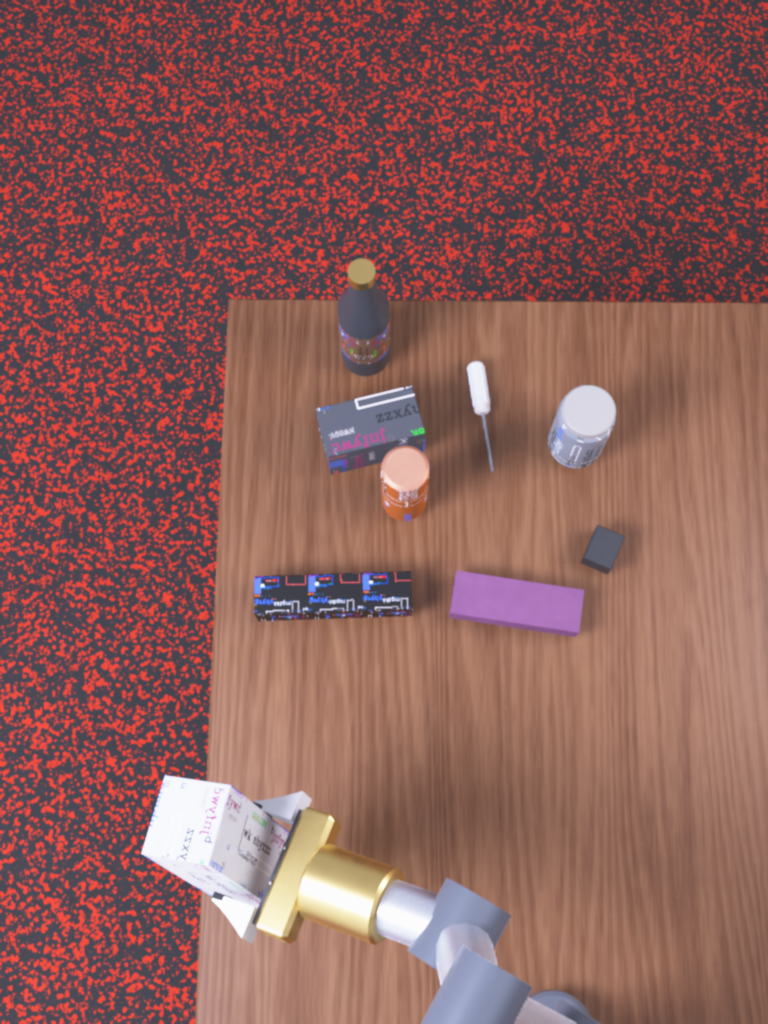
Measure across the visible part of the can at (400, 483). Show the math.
Physical size ≈ 5.0 cm
Endpoints: (382, 483), (427, 483)
Size in the image = 427 − 382 = 45 px
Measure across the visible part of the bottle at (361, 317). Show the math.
Physical size ≈ 5.8 cm
Endpoints: (338, 317), (389, 317)
Size in the image = 389 − 338 = 51 px
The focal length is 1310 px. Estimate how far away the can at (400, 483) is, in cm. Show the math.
Distance from the camera = focal length × physical size / size in the image = 1310 × 5.0 / 45 = 145.6 cm
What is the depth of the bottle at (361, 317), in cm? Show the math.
Distance from the camera = focal length × physical size / size in the image = 1310 × 5.8 / 51 = 149.0 cm
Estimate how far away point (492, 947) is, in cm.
112.0
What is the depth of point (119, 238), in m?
2.50
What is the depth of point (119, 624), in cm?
229.7
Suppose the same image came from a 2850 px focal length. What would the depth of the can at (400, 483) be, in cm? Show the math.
Distance from the camera = focal length × physical size / size in the image = 2850 × 5.0 / 45 = 316.7 cm
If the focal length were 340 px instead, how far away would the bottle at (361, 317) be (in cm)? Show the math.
Distance from the camera = focal length × physical size / size in the image = 340 × 5.8 / 51 = 38.7 cm
